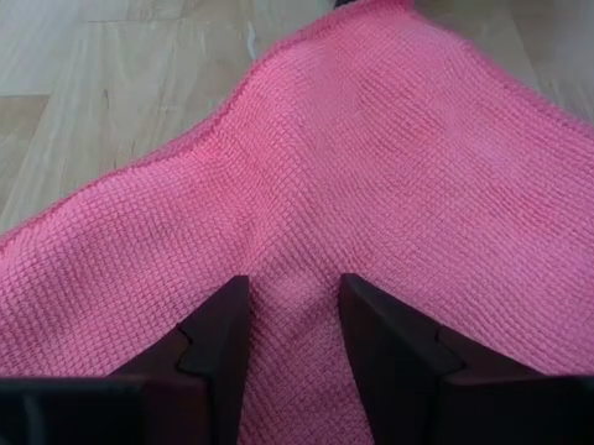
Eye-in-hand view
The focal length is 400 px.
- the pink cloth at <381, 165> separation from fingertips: 4.7 centimetres
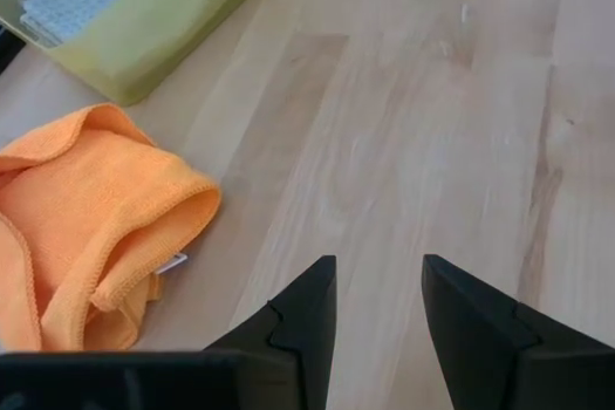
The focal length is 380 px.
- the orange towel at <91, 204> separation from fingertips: 19.8 centimetres
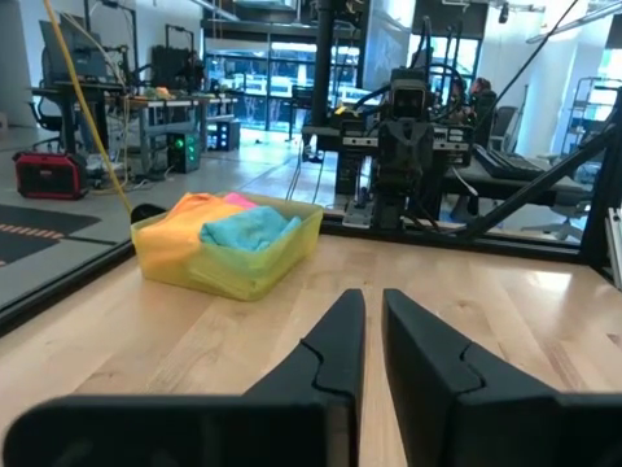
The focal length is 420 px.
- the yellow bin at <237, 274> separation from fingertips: 40.0 centimetres
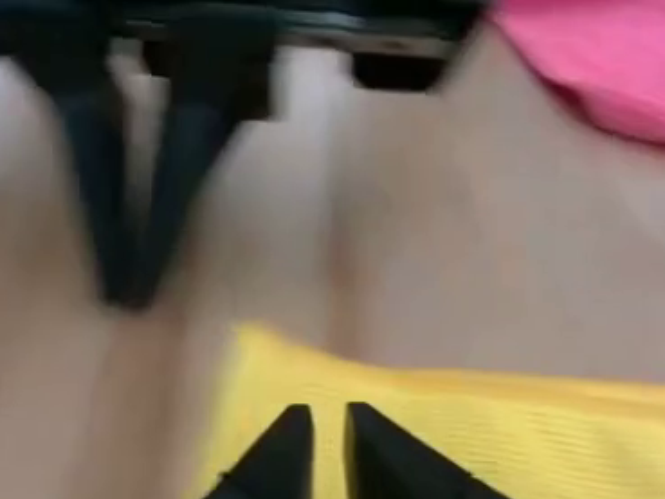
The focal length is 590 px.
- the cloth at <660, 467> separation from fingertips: 9.7 centimetres
